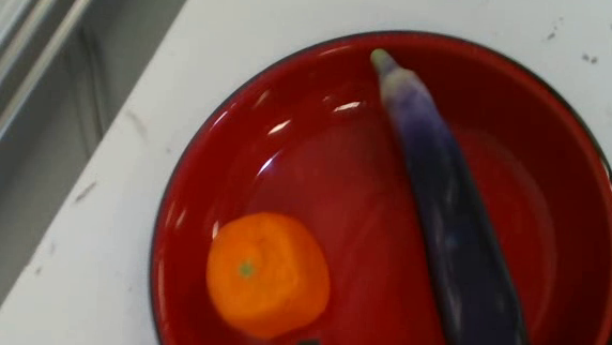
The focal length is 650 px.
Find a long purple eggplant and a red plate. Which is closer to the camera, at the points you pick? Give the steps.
Long purple eggplant: at (458, 239), depth ~ 31.8 cm
Red plate: at (352, 126), depth ~ 38.8 cm
Compare the depths: 31.8 < 38.8
Closer: long purple eggplant
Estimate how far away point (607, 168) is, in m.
0.319
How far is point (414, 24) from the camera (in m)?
0.402
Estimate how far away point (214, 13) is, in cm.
43.4
